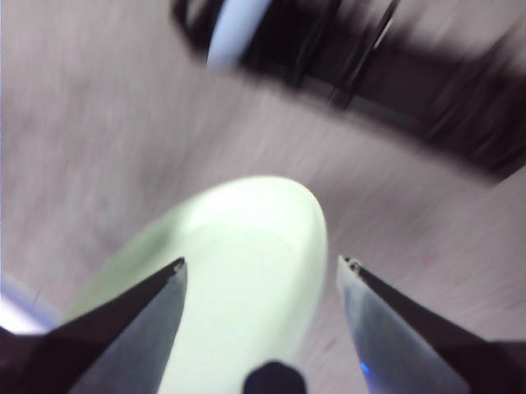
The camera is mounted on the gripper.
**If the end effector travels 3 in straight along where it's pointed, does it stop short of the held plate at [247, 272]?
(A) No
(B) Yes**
B

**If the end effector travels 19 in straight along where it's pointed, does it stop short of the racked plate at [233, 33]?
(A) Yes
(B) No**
B

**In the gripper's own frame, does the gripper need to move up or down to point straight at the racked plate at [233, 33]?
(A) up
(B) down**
A

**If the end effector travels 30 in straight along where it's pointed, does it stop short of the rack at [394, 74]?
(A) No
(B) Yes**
A

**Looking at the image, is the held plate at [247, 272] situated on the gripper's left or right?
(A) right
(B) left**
B

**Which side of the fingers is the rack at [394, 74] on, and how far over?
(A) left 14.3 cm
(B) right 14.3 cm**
B

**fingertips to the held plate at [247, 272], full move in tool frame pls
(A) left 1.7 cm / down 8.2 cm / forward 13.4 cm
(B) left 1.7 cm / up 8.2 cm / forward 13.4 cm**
A

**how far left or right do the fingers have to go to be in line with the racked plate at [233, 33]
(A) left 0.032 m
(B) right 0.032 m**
A

